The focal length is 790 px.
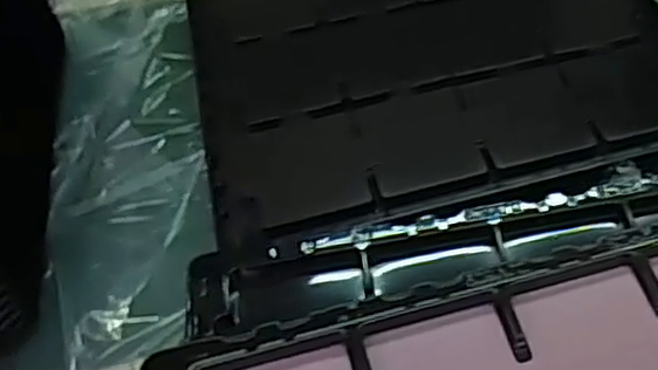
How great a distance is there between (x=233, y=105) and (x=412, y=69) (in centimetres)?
14.0

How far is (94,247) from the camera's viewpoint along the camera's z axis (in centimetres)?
59.4

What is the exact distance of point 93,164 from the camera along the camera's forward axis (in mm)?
628

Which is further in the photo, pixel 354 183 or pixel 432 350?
pixel 354 183

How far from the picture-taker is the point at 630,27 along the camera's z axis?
0.62m

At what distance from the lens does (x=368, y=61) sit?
642 millimetres

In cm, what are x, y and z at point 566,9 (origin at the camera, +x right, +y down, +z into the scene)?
(19.8, -14.7, 64.4)

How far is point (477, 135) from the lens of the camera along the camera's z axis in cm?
56.4

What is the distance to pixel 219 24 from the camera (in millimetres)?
703

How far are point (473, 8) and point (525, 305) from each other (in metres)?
0.33

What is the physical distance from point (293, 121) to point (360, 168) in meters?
0.07

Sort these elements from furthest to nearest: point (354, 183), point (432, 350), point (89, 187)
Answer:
point (89, 187)
point (354, 183)
point (432, 350)

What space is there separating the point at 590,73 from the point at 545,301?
0.818 ft

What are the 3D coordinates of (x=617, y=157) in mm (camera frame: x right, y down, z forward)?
(204, -20, 534)

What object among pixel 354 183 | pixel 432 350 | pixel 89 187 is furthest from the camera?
pixel 89 187

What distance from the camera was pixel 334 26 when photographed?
2.230ft

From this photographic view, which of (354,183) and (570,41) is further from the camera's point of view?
(570,41)

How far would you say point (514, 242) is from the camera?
471mm

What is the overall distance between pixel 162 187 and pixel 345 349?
0.904 ft

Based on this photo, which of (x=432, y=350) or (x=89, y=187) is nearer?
(x=432, y=350)

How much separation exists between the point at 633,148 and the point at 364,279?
0.22 m

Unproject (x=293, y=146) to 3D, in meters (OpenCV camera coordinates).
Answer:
(-0.023, -0.027, 0.586)

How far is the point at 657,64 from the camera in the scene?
0.59 metres
